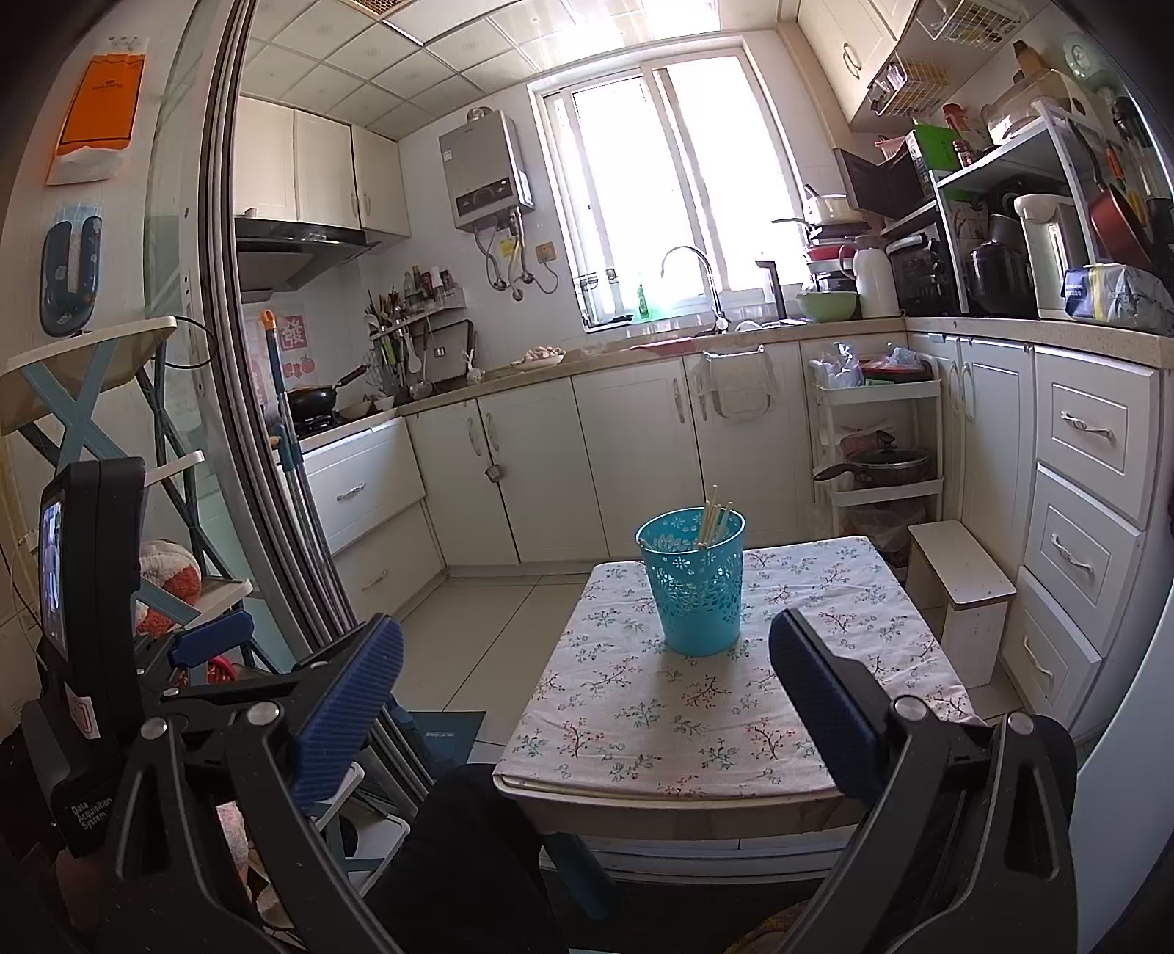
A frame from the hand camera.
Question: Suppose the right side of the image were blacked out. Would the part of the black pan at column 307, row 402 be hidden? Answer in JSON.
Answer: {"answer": "no"}

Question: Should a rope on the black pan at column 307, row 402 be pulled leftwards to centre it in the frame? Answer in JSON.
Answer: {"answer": "no"}

